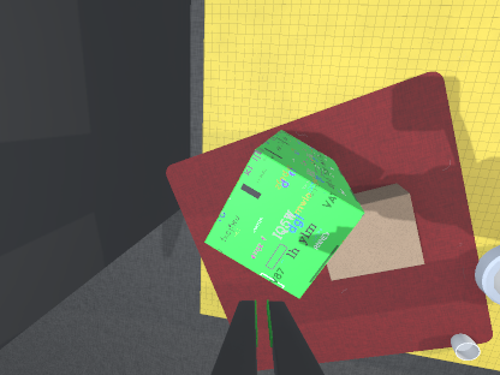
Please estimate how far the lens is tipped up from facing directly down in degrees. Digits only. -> 18
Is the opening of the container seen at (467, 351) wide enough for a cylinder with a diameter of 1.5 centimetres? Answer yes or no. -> Yes.
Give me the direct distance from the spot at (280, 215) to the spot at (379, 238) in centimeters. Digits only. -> 21.8
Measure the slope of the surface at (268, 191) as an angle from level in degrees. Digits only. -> 0
